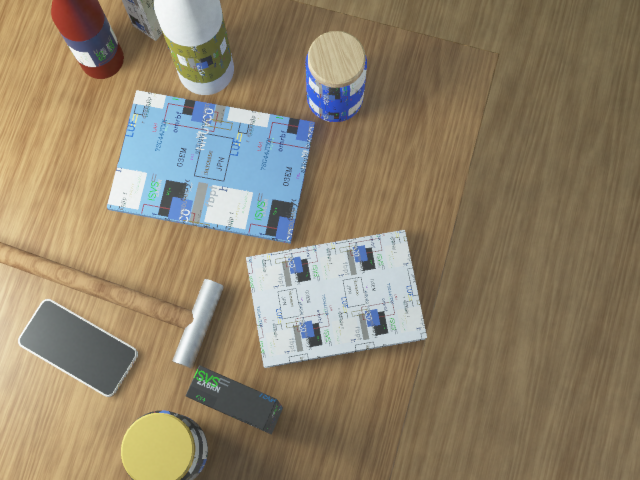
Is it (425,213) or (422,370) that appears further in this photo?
(422,370)

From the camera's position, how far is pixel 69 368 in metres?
1.140

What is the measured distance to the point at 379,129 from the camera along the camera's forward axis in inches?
48.12

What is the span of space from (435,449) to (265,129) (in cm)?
100.1

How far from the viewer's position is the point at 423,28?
2178 mm

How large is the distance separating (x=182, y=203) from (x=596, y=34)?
4.490 feet

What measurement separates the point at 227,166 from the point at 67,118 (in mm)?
229

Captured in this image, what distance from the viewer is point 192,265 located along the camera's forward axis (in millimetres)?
1179

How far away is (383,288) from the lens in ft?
3.789

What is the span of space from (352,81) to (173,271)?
0.334 metres

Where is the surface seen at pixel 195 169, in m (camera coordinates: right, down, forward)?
(-0.164, -0.093, 1.198)

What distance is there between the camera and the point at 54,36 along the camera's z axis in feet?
4.114

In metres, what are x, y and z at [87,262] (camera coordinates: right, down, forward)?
(-0.301, 0.029, 1.180)

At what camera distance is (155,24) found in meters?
1.219

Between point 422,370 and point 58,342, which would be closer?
point 58,342

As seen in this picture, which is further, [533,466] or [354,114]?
[533,466]

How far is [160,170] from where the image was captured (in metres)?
1.198
